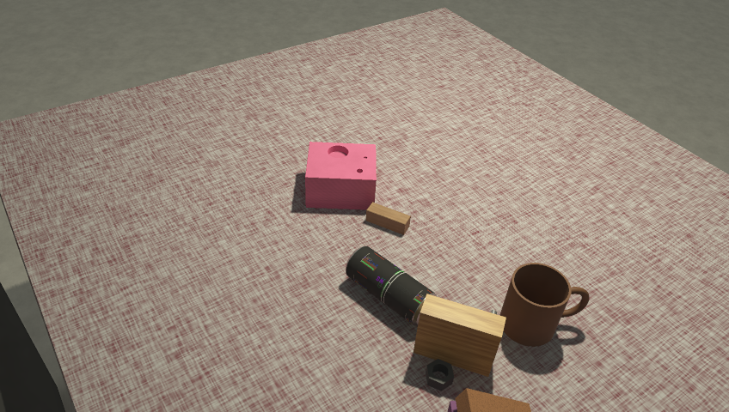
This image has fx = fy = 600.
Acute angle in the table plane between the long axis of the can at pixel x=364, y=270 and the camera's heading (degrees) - 50 deg
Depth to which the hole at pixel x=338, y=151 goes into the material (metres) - 0.012 m
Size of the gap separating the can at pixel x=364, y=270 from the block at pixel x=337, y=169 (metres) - 0.123 m
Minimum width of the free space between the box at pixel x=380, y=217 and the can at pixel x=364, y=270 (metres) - 0.083 m
